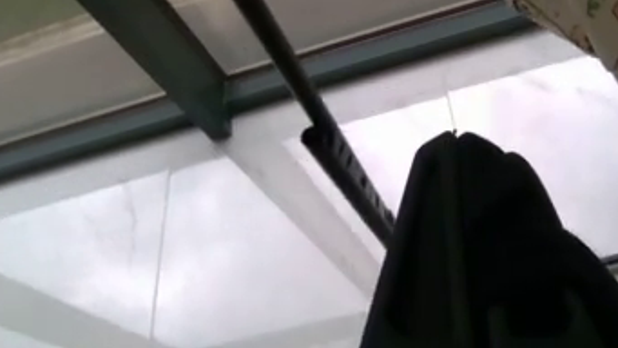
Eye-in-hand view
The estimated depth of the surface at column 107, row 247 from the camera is 1.58 m.
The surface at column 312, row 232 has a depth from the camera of 1.37 m.
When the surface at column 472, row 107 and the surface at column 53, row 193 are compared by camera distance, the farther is the surface at column 53, row 193.
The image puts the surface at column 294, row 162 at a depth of 1.49 m.
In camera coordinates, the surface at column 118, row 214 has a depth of 1.62 m.
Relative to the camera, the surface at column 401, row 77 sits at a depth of 1.54 m.
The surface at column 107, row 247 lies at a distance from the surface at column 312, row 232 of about 0.55 m.
